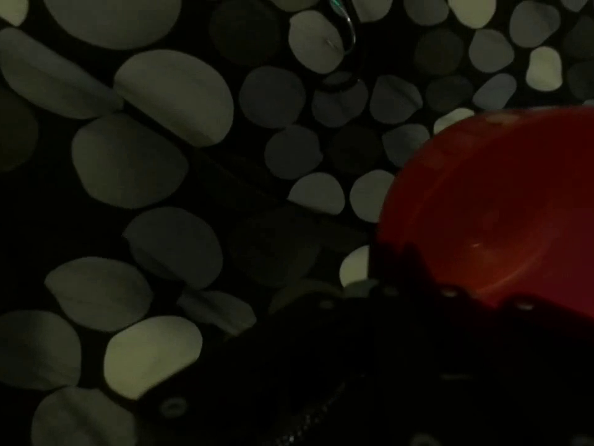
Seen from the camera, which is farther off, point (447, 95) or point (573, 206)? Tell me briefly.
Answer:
Point (447, 95), by depth.
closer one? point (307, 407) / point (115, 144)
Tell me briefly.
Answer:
Point (307, 407), by the look of it.
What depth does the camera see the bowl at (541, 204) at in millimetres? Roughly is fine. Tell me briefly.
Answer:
186 mm.
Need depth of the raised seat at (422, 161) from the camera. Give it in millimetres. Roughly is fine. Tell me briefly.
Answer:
The camera can't see the raised seat from here.
